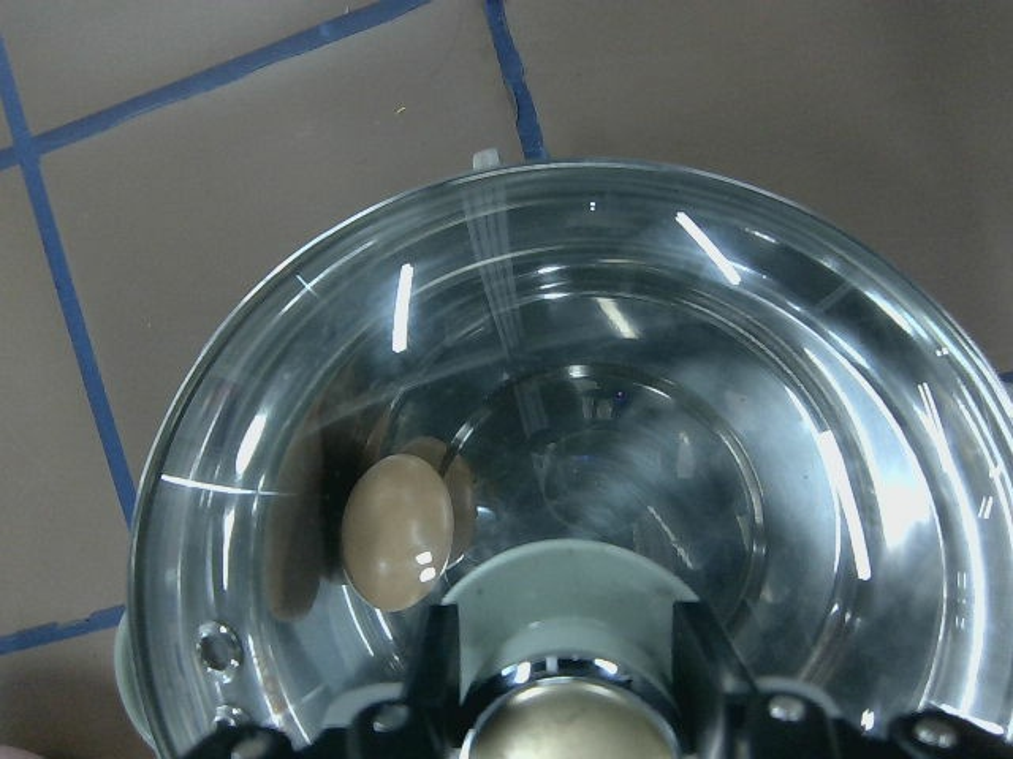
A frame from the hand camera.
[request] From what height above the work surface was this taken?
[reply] 33.3 cm
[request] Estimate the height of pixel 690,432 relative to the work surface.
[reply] 3.9 cm
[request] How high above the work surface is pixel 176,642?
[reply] 14.2 cm
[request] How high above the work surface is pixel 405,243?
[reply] 12.4 cm
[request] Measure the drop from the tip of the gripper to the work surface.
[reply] 17.6 cm
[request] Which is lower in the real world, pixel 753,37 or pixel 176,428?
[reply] Pixel 753,37
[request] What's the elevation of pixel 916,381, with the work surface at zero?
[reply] 12.6 cm
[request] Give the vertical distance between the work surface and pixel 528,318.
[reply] 7.8 cm
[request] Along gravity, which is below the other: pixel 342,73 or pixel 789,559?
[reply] Pixel 342,73
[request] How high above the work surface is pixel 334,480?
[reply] 7.7 cm
